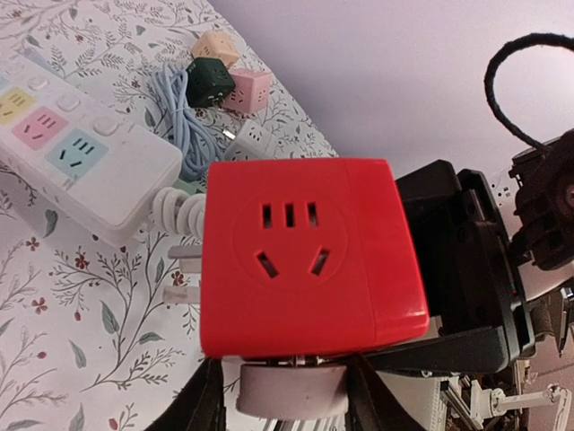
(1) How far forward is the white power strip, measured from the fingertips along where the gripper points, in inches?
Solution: 4.2
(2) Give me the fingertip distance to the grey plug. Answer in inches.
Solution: 0.7
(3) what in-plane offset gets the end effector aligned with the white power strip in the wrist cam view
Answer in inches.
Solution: left: 5.6, then up: 2.0
